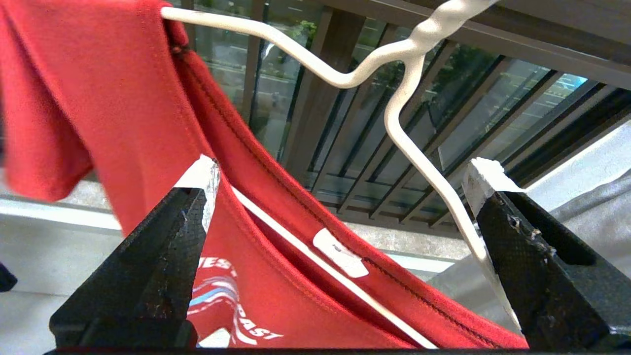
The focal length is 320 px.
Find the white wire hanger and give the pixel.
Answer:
(394, 99)

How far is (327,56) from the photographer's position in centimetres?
65.3

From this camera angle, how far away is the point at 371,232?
1233 millimetres
